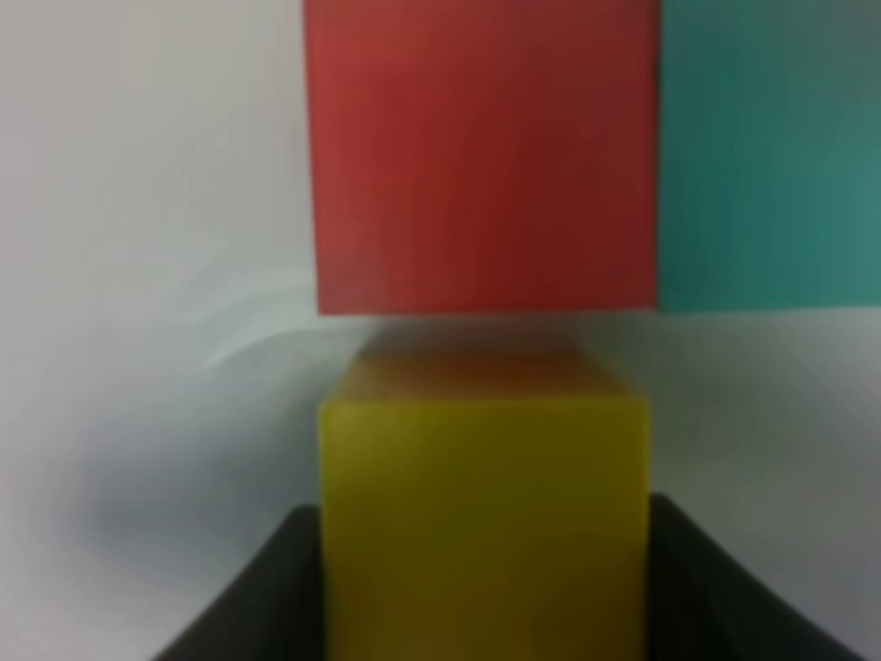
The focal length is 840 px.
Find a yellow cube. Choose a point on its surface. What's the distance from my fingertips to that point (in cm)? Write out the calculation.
Where the fingertips would meet: at (460, 540), depth: about 12.0 cm
Yellow cube: at (483, 522), depth: about 10.0 cm
Forward = object depth - fingertip depth = 10.0 - 12.0 = -2.0 cm
Right of the fingertips: about 0.2 cm
Down from the fingertips: about -0.7 cm
Distance = sqrt(forward^2 + right^2 + down^2) = sqrt((-2.0)^2 + 0.2^2 + (-0.7)^2) = 2.1 cm
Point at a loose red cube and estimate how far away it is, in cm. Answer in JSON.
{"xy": [483, 153], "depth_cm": 10.1}
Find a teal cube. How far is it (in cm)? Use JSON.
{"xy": [771, 153], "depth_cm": 10.0}
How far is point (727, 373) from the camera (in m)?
0.135
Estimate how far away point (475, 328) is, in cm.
13.4
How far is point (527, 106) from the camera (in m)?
0.100
